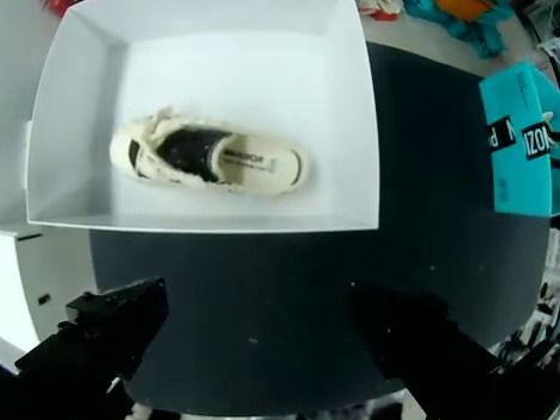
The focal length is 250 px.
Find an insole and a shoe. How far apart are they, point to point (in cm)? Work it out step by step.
Insole: at (255, 162), depth ≈ 31.3 cm
Shoe: at (159, 148), depth ≈ 27.7 cm
Difference in the image plane ≈ 11.3 cm
Depth difference = 31.3 - 27.7 = 3.6 cm
Total distance = √(difference in the image plane² + depth difference²) = √(11.3² + 3.6²) = 11.9 cm
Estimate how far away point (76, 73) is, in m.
0.264
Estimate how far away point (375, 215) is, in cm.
20.8
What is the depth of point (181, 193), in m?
0.339
